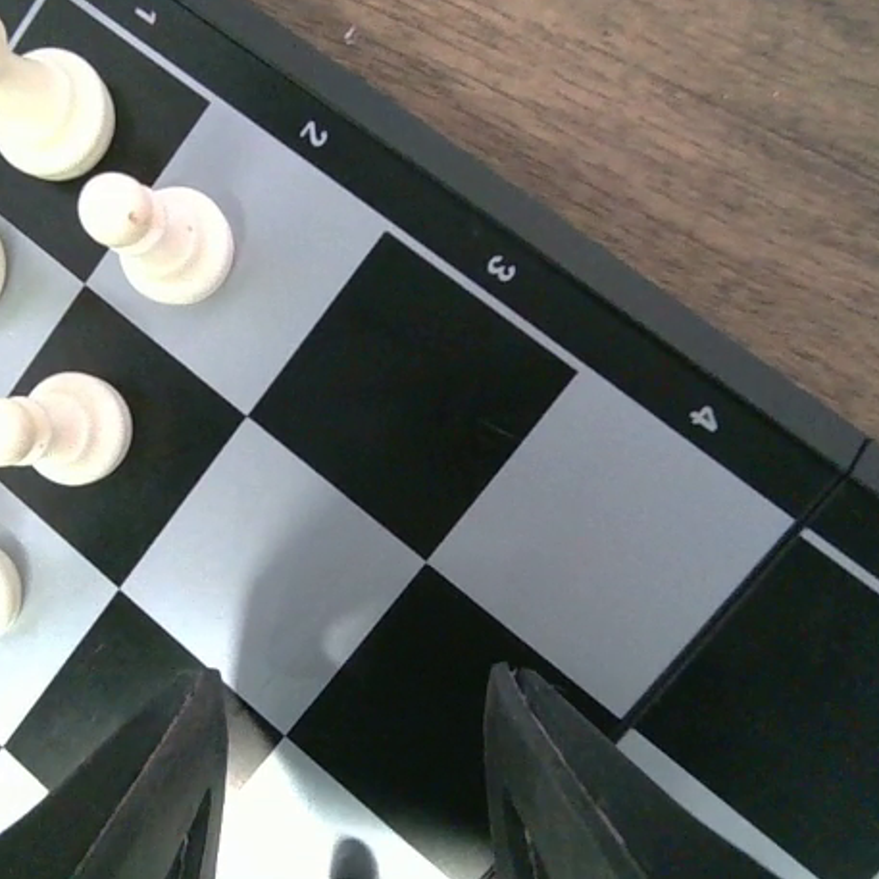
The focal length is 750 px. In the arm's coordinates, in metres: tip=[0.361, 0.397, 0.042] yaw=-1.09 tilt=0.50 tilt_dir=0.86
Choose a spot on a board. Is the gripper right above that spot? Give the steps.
Board: pixel (443, 449)
Going straight down, the gripper lands at: (364, 699)
Offset right in the picture ≈ 0.010 m
Offset up in the picture ≈ 0.034 m
Picture right, in the arm's axes = (cos(yaw), sin(yaw)) = (cos(-1.09), sin(-1.09)) = (0.462, -0.887)
Picture up, in the arm's axes = (-sin(yaw), cos(yaw)) = (0.887, 0.462)
Move = offset right × picture right + offset up × picture up = 0.010 × (0.462, -0.887) + 0.034 × (0.887, 0.462) = (0.035, 0.007) m
Target = tip + move = (0.361, 0.397) + (0.035, 0.007) = (0.396, 0.404) m
Length of the move = √(0.035² + 0.007²) = 0.036 m
Lined up (within 0.02 m)? 0.036 ≥ 0.02, so no
